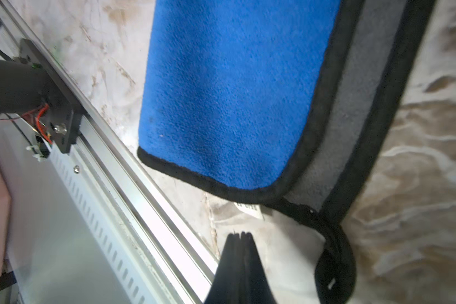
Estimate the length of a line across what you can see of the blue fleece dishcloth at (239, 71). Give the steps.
True size ≈ 10.3 cm
Endpoints: (148, 58), (315, 83)
Apparent size = √((315 − 148)² + (83 − 58)²) = 169 px
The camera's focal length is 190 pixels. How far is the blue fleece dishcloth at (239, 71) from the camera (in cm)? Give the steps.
Depth = focal length × true size ÷ apparent size = 190 × 10.3 ÷ 169 = 11.6 cm
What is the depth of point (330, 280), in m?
0.098
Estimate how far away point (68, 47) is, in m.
0.240
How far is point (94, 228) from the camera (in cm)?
22.9
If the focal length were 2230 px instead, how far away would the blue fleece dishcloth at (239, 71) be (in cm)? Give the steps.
Depth = focal length × true size ÷ apparent size = 2230 × 10.3 ÷ 169 = 135.9 cm
